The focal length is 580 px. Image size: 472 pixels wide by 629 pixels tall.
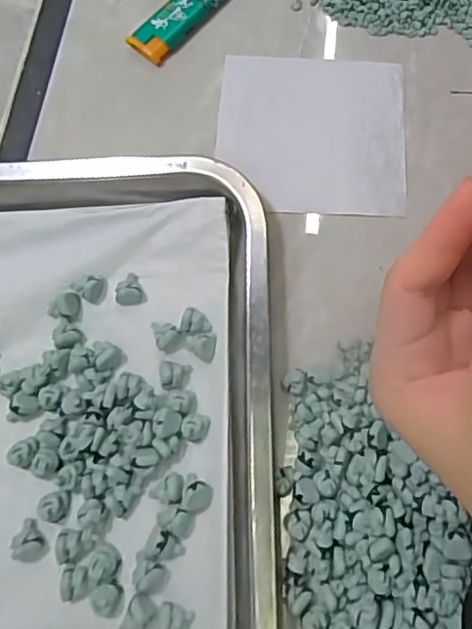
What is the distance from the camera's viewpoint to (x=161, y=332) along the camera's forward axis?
30.6cm

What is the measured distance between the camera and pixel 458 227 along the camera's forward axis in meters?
0.17

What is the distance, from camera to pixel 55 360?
31.1cm

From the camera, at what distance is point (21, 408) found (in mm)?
311

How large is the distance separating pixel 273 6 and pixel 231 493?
0.894 feet

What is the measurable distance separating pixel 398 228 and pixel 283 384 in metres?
0.10

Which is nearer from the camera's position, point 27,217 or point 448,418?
point 448,418

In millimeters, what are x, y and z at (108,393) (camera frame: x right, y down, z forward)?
(-55, 31, 307)

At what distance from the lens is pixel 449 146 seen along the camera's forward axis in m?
0.31

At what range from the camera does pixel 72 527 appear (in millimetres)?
310

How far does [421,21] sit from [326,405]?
0.761 ft

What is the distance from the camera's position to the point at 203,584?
0.30m

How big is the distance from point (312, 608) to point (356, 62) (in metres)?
0.28

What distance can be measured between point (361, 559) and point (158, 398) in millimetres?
115

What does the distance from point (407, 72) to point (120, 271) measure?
0.657ft

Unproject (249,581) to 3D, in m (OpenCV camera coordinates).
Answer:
(0.011, 0.106, 0.286)

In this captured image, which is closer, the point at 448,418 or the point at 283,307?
the point at 448,418

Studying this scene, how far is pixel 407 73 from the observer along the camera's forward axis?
318mm

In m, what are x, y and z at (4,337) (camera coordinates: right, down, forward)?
(-0.109, 0.005, 0.325)

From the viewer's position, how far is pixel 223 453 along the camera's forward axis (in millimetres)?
304
